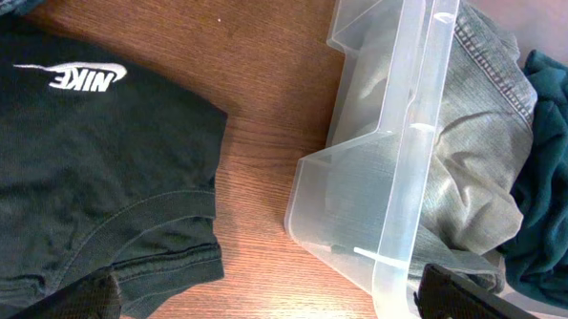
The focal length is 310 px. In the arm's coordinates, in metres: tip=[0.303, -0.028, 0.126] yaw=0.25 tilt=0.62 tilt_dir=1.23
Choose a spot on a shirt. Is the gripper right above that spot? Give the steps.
Shirt: at (72, 181)
Going straight down, the gripper lands at: (204, 230)
Offset right in the picture: about -0.076 m
Offset up in the picture: about 0.031 m
Picture right, in the arm's axes = (cos(yaw), sin(yaw)) = (cos(0.25), sin(0.25)) = (0.969, 0.247)
Picture up, in the arm's axes = (-sin(yaw), cos(yaw)) = (-0.247, 0.969)
Move = offset right * picture right + offset up * picture up = -0.076 * (0.969, 0.247) + 0.031 * (-0.247, 0.969) = (-0.081, 0.011) m
Target = tip + move = (0.303, -0.028) + (-0.081, 0.011) = (0.222, -0.017) m
Distance to move = sqrt((-0.081)^2 + 0.011^2) = 0.082 m
Lined up (within 0.02 m)? 0.082 >= 0.02, so no
